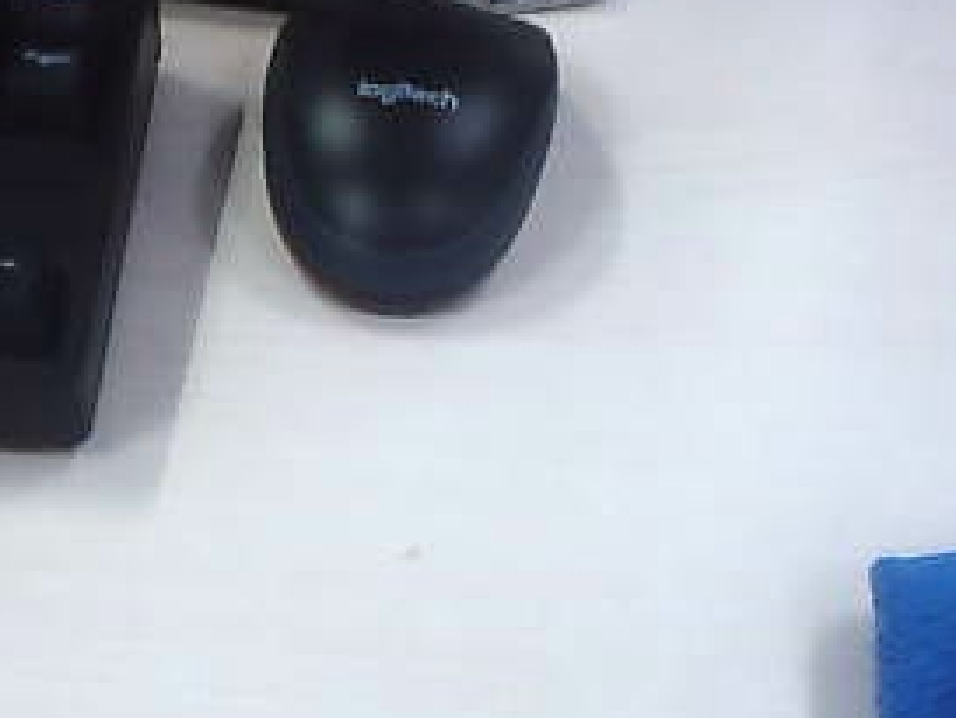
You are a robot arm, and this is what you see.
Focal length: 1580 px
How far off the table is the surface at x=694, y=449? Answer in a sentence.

The surface at x=694, y=449 is 0.0 cm above the table.

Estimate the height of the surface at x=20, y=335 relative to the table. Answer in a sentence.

Measured up from the table, the surface at x=20, y=335 is at 2.5 cm.

